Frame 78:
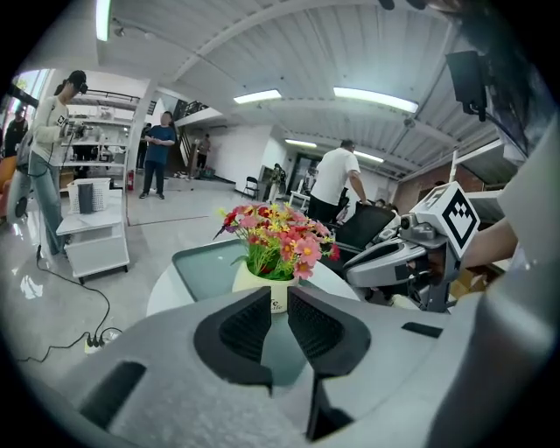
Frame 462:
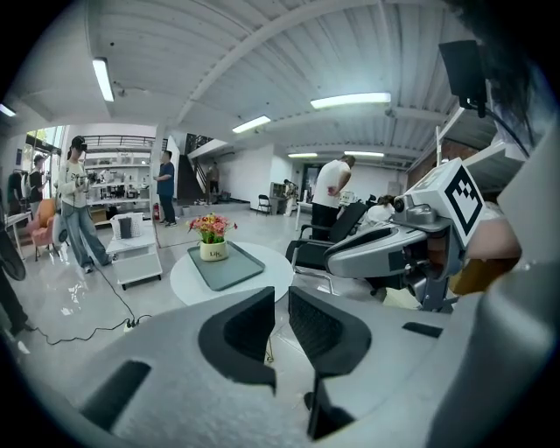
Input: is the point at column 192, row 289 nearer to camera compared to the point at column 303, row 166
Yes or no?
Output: Yes.
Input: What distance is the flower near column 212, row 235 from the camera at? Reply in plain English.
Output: The scene depth at the flower near column 212, row 235 is 0.50 meters.
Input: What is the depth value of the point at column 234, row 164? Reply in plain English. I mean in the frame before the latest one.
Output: The image puts the point at column 234, row 164 at a depth of 4.70 meters.
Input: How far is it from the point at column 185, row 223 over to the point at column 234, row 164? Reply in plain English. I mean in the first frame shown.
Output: The distance of the point at column 185, row 223 from the point at column 234, row 164 is about 3.76 meters.
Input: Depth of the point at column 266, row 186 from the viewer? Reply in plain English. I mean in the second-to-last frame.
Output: The image puts the point at column 266, row 186 at a depth of 4.73 meters.
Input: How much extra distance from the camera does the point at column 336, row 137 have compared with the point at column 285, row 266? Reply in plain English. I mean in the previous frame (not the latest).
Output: Taking the point at column 285, row 266 as the reference, the point at column 336, row 137 is farther away by 3.55 meters.
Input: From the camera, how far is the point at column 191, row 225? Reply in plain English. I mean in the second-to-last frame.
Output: The point at column 191, row 225 has a depth from the camera of 1.75 meters.
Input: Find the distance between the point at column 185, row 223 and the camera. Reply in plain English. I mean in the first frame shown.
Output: From the lens, the point at column 185, row 223 is about 1.73 meters away.
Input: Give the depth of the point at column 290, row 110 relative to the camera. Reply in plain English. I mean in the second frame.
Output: The point at column 290, row 110 sits 2.48 meters from the camera.
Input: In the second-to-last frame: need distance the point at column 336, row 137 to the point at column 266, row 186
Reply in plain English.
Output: A string stretched from the point at column 336, row 137 to the point at column 266, row 186 would measure 2.97 meters.
